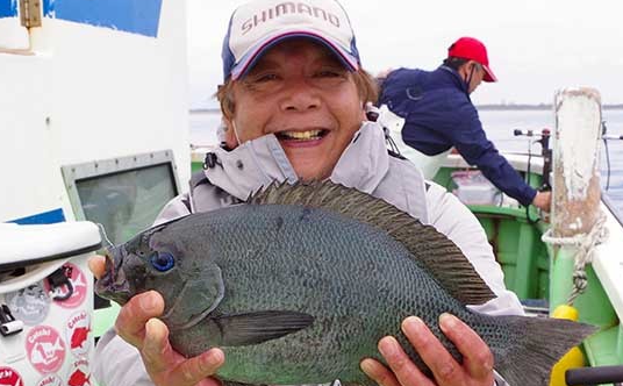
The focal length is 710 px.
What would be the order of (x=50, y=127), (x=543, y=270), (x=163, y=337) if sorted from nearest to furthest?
1. (x=163, y=337)
2. (x=50, y=127)
3. (x=543, y=270)

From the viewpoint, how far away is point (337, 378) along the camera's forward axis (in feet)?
4.71

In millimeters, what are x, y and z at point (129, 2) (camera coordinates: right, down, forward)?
(-1032, -1078, 4067)

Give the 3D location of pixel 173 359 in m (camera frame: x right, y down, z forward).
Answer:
(-0.28, 0.33, 1.41)

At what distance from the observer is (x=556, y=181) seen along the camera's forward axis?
4.85 m

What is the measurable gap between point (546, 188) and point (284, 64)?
4908 millimetres

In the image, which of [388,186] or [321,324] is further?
[388,186]

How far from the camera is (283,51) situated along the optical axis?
188 centimetres

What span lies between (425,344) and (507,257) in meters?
6.25

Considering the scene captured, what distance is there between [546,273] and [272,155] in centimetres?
566

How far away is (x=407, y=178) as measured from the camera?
196cm

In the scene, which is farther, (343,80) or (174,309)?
(343,80)

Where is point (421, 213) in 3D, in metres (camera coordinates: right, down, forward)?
(0.29, 0.05, 1.90)

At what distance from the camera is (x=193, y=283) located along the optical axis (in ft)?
4.59

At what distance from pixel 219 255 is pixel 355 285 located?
0.91ft

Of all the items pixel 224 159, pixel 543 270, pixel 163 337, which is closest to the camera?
pixel 163 337

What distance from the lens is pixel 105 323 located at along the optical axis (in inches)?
125

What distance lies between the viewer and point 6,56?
3.02 m

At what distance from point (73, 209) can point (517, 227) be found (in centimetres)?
507

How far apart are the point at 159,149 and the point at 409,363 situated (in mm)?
3239

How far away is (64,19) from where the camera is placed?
134 inches

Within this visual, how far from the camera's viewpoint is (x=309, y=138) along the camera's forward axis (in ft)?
6.28

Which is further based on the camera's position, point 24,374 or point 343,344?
point 24,374
